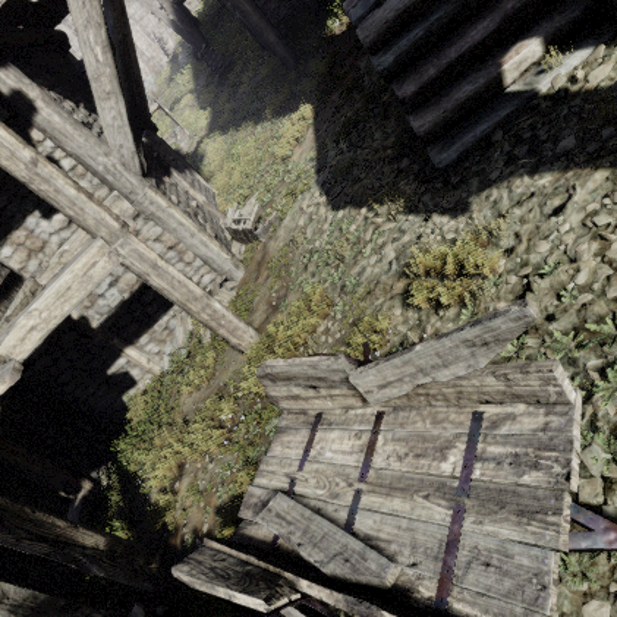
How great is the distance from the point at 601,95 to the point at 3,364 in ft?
26.3

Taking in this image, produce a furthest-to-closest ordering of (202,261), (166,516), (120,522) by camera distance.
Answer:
(202,261) > (120,522) > (166,516)

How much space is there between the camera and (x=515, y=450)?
283cm

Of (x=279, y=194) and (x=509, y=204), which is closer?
(x=509, y=204)

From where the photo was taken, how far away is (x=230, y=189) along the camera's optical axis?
12811 mm

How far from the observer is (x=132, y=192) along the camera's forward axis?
8184mm

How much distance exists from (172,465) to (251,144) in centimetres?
896

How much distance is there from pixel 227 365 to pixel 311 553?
4.79 meters

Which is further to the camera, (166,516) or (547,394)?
(166,516)

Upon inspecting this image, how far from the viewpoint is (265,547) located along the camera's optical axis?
4.00 meters

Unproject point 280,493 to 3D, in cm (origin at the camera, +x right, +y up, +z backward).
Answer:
(-25, -167, -414)

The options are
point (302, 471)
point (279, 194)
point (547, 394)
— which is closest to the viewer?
point (547, 394)

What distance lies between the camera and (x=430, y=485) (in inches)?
124

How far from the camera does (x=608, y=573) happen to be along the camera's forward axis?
9.37 feet

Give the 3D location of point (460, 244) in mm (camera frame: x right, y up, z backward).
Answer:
(1669, 689, -5125)

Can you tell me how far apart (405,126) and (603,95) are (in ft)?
10.3

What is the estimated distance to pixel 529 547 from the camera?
247 centimetres

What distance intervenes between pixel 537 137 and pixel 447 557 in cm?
466

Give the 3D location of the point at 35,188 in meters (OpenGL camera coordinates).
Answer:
(-3.32, 1.45, -5.87)

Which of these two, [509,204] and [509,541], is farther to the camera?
[509,204]

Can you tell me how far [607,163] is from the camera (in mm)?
4454

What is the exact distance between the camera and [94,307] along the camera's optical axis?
354 inches

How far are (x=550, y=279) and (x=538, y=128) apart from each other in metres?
2.16
